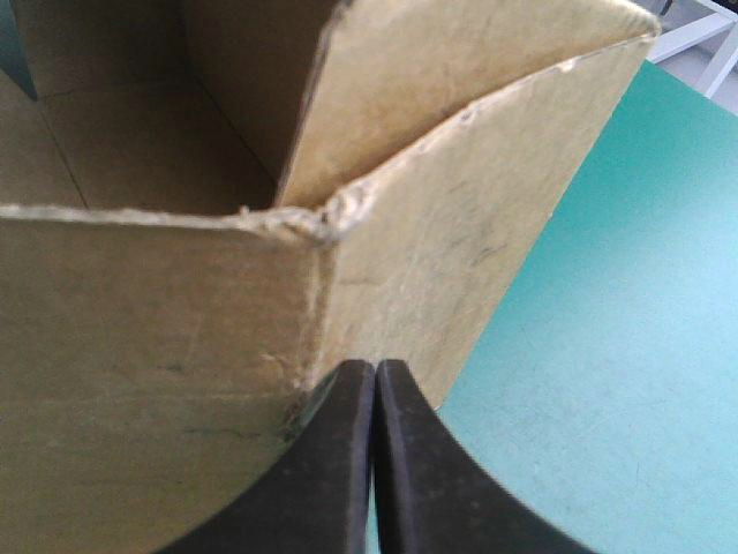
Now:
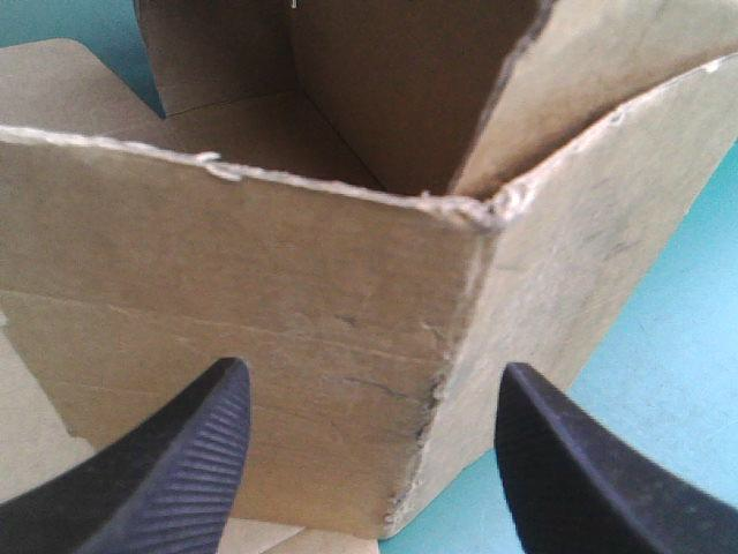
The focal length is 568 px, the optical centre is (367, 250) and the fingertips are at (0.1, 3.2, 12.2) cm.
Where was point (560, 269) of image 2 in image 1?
[426, 278]
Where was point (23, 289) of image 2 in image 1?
out of view
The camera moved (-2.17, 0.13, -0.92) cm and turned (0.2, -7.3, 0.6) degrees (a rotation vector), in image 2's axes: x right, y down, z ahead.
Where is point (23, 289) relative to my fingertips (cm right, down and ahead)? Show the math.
Same point in image 1: out of view, so can't triangulate
Depth ≈ 12.9 cm
Right of the camera = (x - centre x) · depth / focal length = (23 - 367) · 12.9 / 568 = -7.8 cm
Down from the camera = (y - centre y) · depth / focal length = (289 - 250) · 12.9 / 568 = 0.9 cm
From the fingertips = (right, down, depth) - fingertips = (-7.8, 0.9, 12.9) - (0.1, 3.2, 12.2) = (-7.9, -2.3, 0.7) cm
Would closing now pinch that exact spot? no
